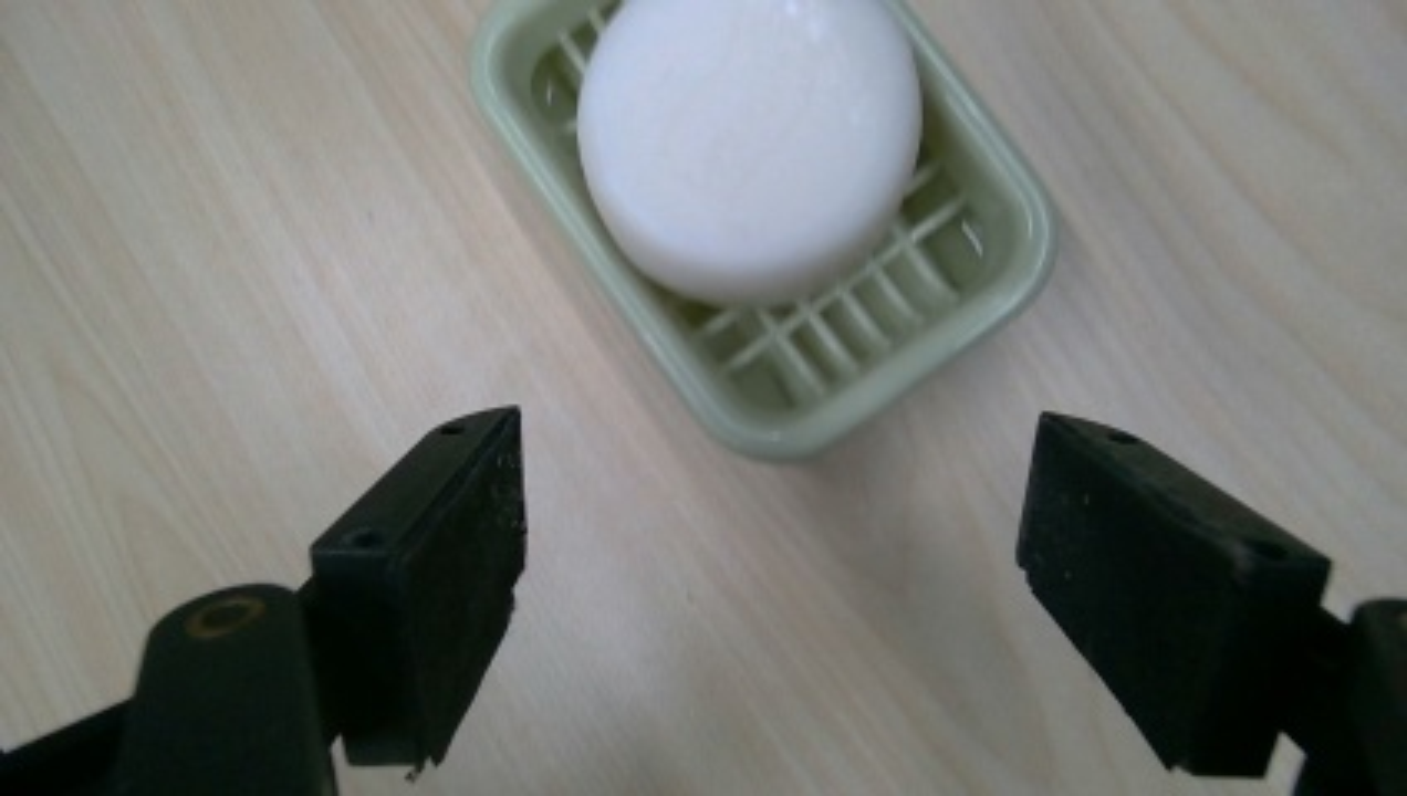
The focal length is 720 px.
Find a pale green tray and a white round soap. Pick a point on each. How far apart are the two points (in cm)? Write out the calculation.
Pale green tray: at (784, 373), depth ~ 16.7 cm
White round soap: at (748, 117), depth ~ 13.0 cm
Gap across the image ~ 4.6 cm
Depth gap = 16.7 - 13.0 = 3.7 cm
Distance = sqrt(gap across the image**2 + depth gap**2) = sqrt(4.6**2 + 3.7**2) = 5.9 cm
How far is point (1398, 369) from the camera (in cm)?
16.3
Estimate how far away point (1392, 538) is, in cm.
16.3
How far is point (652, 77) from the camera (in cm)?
13.3
